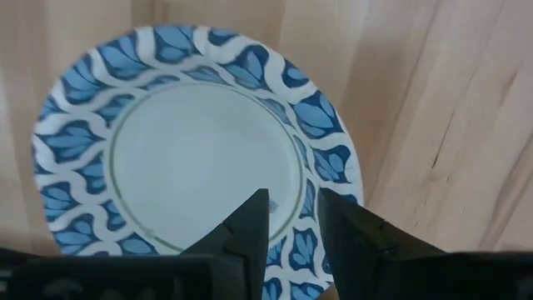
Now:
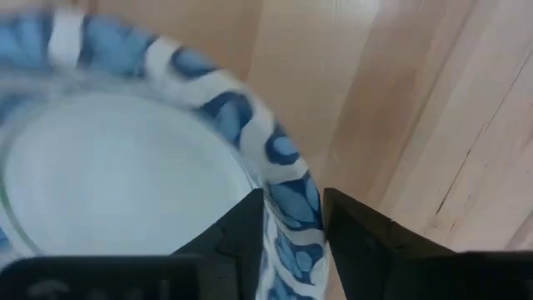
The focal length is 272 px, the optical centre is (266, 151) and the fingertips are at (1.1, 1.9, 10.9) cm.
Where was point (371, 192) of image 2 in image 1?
[377, 147]
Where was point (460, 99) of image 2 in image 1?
[441, 70]
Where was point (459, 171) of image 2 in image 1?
[447, 130]
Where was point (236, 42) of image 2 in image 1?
[267, 27]
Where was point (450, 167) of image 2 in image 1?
[440, 126]
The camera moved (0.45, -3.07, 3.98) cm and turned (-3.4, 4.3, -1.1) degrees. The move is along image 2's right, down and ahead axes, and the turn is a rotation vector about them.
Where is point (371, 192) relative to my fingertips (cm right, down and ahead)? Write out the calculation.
In image 1: (377, 147)
Lens distortion: small
Without the rotation = (377, 147) rotated by (3.4, -4.3, 1.1) degrees = (354, 133)
Parallax in y = 133 - 192 = -59 px
Pixels from centre = 133 - 151 = -18 px
Depth = (focal length × move down - pixels from centre × move ahead) / parallax = (272 × (-3.07) - (-18) × 3.98) / (-59) = (-835.04 - (-71.64)) / (-59) = -763.4 / (-59) = 12.9 cm
Right of the camera = (x - centre x) × depth / focal length = (371 - 266) × 12.9 / 272 = 5.0 cm
Down from the camera = (y - centre y) × depth / focal length = (192 - 151) × 12.9 / 272 = 1.9 cm
From the fingertips = (right, down, depth) - fingertips = (5.0, 1.9, 12.9) - (1.1, 1.9, 10.9) = (3.9, 0.0, 2.0) cm
Between the fingers? no
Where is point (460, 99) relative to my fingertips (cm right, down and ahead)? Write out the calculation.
In image 1: (441, 70)
Lens distortion: small
Without the rotation = (441, 70) rotated by (3.4, -4.3, 1.1) degrees = (418, 59)
Parallax in x = 418 - 460 = -42 px
Pixels from centre = 418 - 266 = 152 px
Depth = (focal length × move right - pixels from centre × move ahead) / parallax = (272 × 0.45 - 152 × 3.98) / (-42) = (122.4 - 604.96) / (-42) = -482.56 / (-42) = 11.5 cm
Right of the camera = (x - centre x) × depth / focal length = (460 - 266) × 11.5 / 272 = 8.2 cm
Down from the camera = (y - centre y) × depth / focal length = (99 - 151) × 11.5 / 272 = -2.2 cm
From the fingertips = (right, down, depth) - fingertips = (8.2, -2.2, 11.5) - (1.1, 1.9, 10.9) = (7.1, -4.1, 0.6) cm
Between the fingers? no
